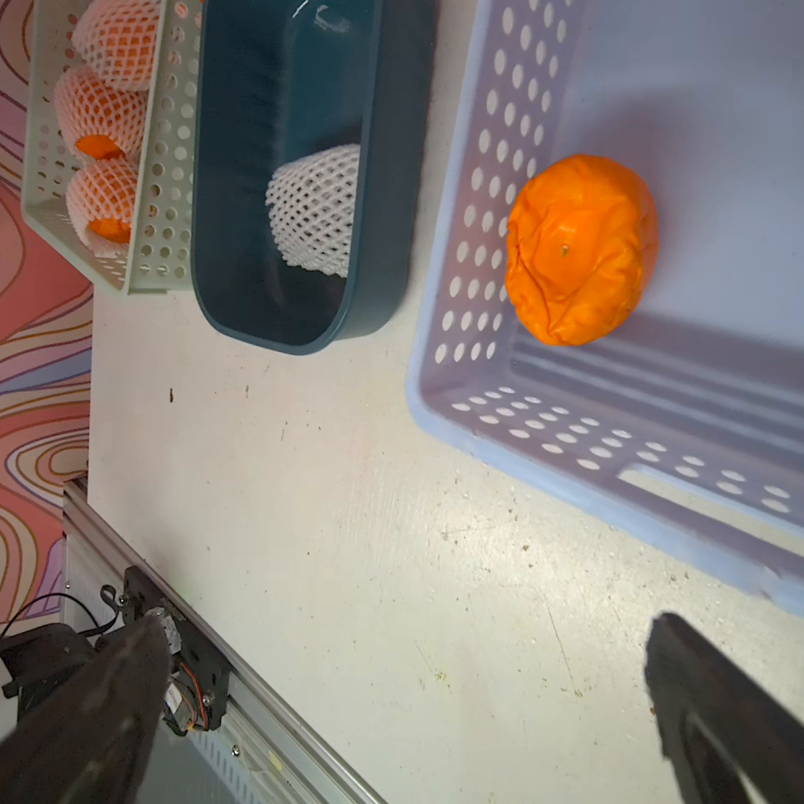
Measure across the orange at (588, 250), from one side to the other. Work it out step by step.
True size: about 6.2 cm
Edge pixels: (508, 247), (656, 253)
Apparent size = sqrt((656 - 508)^2 + (253 - 247)^2) = 148 px
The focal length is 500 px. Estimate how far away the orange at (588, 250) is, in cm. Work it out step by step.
Distance = focal length * true size / apparent size = 500 * 6.2 / 148 = 20.9 cm
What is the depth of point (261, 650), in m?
0.447
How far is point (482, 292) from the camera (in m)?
0.247
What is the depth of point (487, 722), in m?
0.308
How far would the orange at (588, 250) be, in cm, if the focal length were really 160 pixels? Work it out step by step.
Distance = focal length * true size / apparent size = 160 * 6.2 / 148 = 6.7 cm
